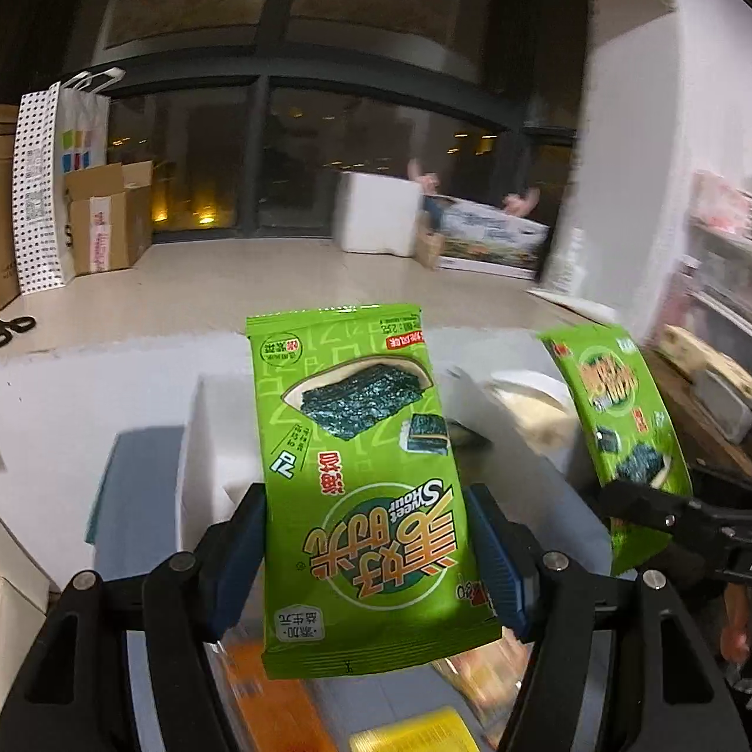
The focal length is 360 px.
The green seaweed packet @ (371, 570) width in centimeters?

My estimate is 6.2 cm.

